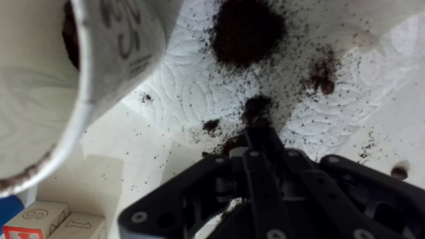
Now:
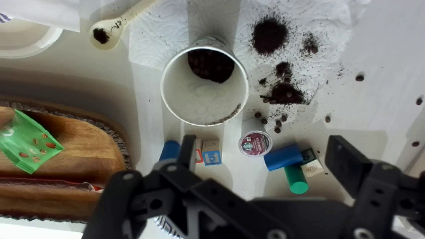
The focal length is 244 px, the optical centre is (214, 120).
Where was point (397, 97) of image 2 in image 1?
out of view
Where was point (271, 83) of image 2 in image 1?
[227, 132]
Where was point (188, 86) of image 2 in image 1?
[12, 65]
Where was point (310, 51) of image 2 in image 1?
[317, 88]
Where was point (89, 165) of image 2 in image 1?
out of view
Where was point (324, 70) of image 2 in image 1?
[334, 135]
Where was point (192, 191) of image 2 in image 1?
on the gripper
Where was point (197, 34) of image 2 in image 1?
out of view
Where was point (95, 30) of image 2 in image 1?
out of view
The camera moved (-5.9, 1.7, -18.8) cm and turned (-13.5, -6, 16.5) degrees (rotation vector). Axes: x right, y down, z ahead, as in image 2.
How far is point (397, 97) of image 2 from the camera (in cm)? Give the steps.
Same point in image 1: out of view, so can't triangulate
Estimated depth ~ 36.0 cm
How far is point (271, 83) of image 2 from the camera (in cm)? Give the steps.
Same point in image 1: (227, 132)
Lens distortion: small
Corrected for the turn = (227, 132) rotated by (13.5, 6, -16.5) degrees = (248, 66)
Shift in x = 248 - 271 = -23 px
Pixels from centre = 248 - 214 = 34 px
Depth = (focal length * move right - pixels from centre * move ahead) / shift = (244 * (-5.9) - 34 * (-18.8)) / (-23) = (-1439.6 - (-639.2)) / (-23) = -800.4 / (-23) = 34.8 cm
